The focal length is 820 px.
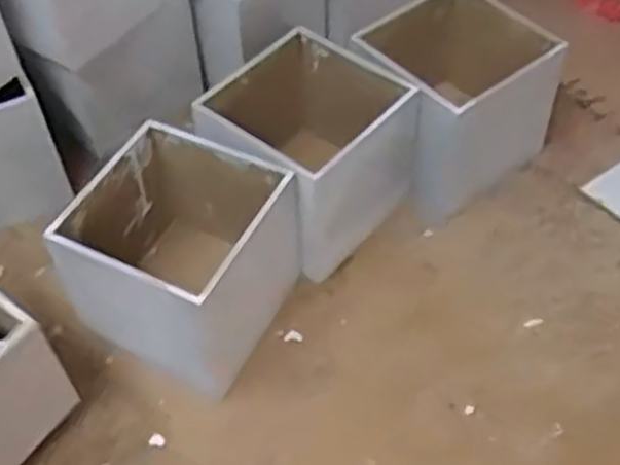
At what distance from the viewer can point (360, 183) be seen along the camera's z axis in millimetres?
562

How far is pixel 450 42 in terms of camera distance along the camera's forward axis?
66.3 centimetres

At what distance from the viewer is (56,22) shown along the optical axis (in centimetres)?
55.6

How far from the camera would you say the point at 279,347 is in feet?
1.832

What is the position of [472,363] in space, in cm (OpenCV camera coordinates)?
(10.8, 8.7, 54.7)

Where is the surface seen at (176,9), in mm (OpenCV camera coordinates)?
(-105, -174, 645)

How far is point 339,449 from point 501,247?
0.198 metres

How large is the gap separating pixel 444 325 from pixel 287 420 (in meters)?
0.129

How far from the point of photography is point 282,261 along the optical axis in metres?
0.550

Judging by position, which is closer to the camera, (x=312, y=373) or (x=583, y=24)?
(x=312, y=373)

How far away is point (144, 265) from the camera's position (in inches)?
23.95

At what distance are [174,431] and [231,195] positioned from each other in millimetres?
159

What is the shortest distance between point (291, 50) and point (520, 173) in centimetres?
20.5

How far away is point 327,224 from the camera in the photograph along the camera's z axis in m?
0.559

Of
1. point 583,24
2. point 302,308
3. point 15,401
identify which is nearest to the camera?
point 15,401

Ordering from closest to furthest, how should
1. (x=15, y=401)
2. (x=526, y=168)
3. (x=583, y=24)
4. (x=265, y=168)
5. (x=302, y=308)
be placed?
1. (x=15, y=401)
2. (x=265, y=168)
3. (x=302, y=308)
4. (x=526, y=168)
5. (x=583, y=24)

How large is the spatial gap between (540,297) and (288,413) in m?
0.195

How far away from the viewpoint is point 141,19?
2.039 feet

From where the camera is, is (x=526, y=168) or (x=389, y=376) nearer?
(x=389, y=376)

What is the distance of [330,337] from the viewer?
56.3 centimetres

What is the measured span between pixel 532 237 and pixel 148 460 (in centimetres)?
31.5

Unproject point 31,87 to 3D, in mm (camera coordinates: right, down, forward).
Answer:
(-197, -102, 582)

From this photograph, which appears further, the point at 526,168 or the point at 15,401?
the point at 526,168
